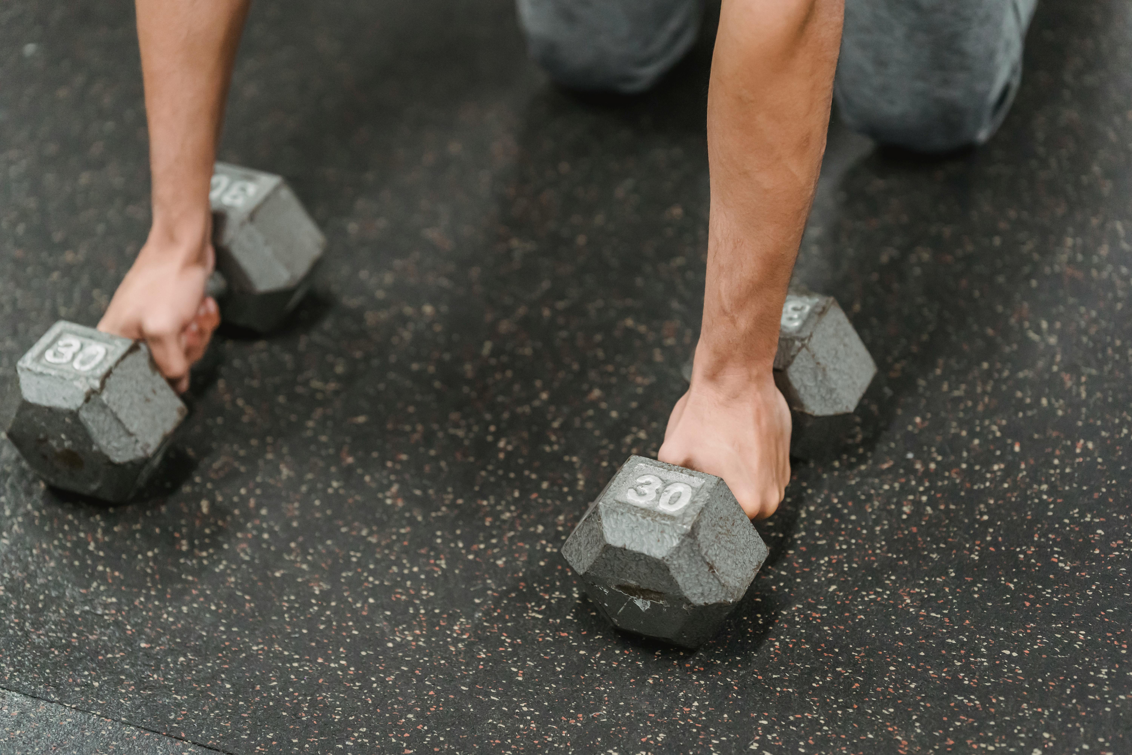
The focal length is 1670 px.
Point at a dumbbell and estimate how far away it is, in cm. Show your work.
Location: (690, 514)
Edges: (612, 623), (847, 320)
Apparent span = sqrt((847 - 612)**2 + (623 - 320)**2) = 383 px
Real span ~ 25.5 cm
Distance = focal length * real span / apparent span = 1670 * 25.5 / 383 = 111.2 cm
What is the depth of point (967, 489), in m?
1.237
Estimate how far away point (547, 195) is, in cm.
155.7
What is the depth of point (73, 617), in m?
1.183
